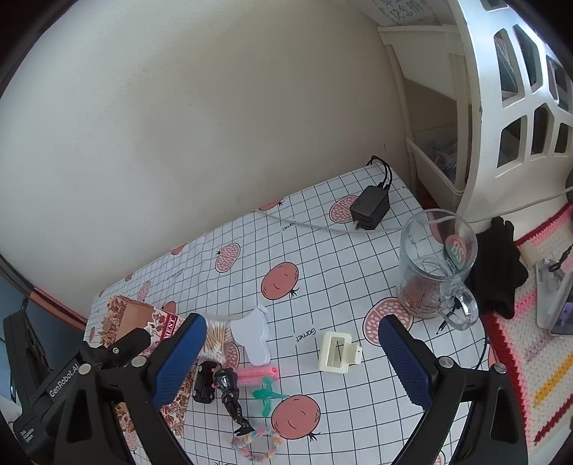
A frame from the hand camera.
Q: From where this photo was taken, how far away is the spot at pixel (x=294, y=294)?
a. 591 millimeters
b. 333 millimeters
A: b
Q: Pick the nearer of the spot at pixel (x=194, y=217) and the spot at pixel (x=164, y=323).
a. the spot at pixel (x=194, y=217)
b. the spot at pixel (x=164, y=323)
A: b
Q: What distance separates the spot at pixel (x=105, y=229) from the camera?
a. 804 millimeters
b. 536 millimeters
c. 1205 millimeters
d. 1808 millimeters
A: b
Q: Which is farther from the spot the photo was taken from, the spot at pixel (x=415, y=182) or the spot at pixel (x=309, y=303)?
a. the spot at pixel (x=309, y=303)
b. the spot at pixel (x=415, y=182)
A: b
